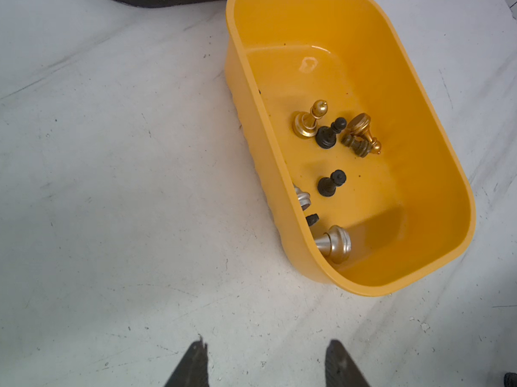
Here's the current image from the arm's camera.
Query: If the gripper were to line up with the black pawn @ (x=327, y=185), would it shift left or right? Tell me briefly.
Result: Going by the photo, right.
Query: How far into the scene is the black pawn @ (x=327, y=185), counting from the camera, in centimeters? No need to be exact. Tell me briefly.
Result: About 25 centimeters from the camera.
